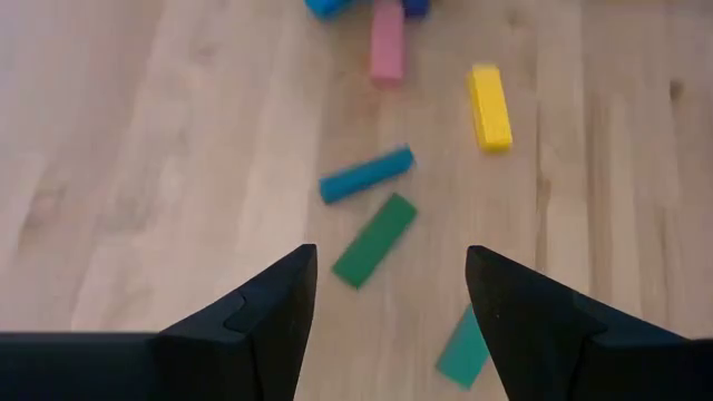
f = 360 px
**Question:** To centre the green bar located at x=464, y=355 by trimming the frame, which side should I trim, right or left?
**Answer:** left

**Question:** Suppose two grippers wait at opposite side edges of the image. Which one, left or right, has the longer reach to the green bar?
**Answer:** left

